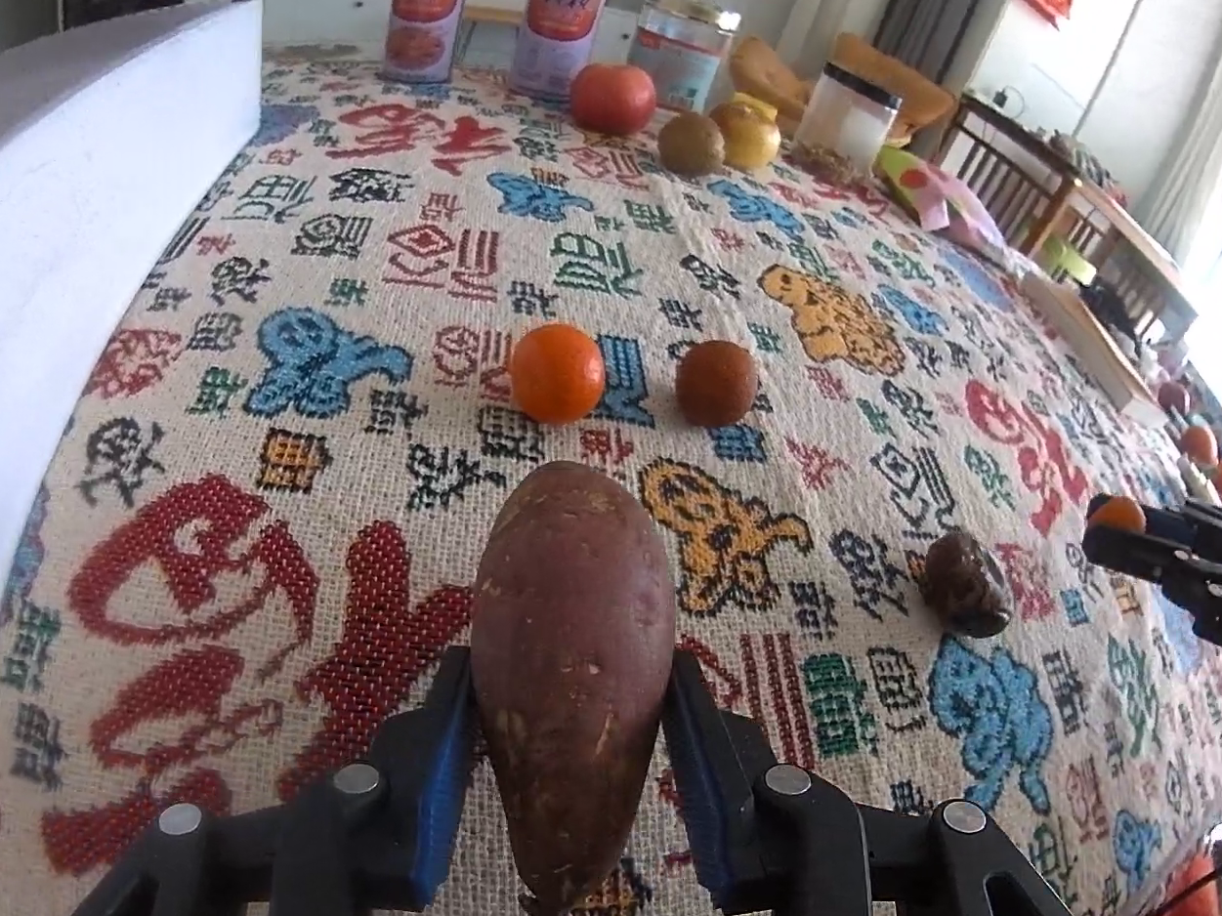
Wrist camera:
Query: Which is nearest the camera out of the red fruit seen at (611, 99) and the brown round fruit seen at (717, 384)?
[A] the brown round fruit
[B] the red fruit
Result: [A]
Query: Any idea how wide the brown round fruit seen at (717, 384) is?
[A] 4.7 centimetres
[B] 7.4 centimetres
[C] 3.0 centimetres
Result: [C]
Query: Ignore everything else; how wide is the long reddish-brown sweet potato?
[A] 0.8 centimetres
[B] 3.3 centimetres
[C] 1.6 centimetres
Result: [B]
Query: Can you measure the red fruit seen at (611, 99) to the long reddish-brown sweet potato seen at (576, 643)?
[A] 18.8 centimetres
[B] 43.3 centimetres
[C] 65.6 centimetres
[D] 28.6 centimetres
Result: [B]
